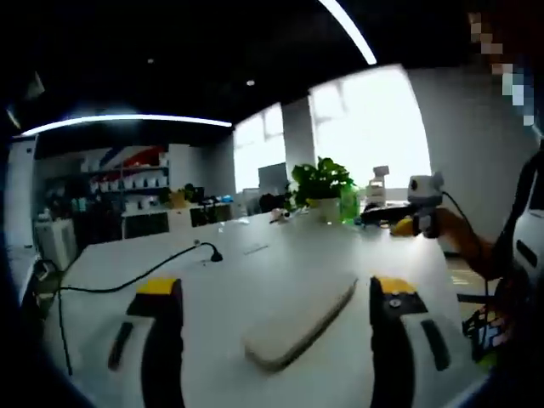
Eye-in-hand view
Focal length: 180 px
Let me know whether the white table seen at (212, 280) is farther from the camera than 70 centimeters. No
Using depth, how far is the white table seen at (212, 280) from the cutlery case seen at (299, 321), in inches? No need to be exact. Approximately 9 inches
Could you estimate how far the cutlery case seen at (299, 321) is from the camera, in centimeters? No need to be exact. Approximately 22 centimeters
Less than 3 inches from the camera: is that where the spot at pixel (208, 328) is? No
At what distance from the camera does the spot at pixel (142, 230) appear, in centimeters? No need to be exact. Approximately 311 centimeters
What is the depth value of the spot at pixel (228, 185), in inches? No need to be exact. Approximately 176 inches
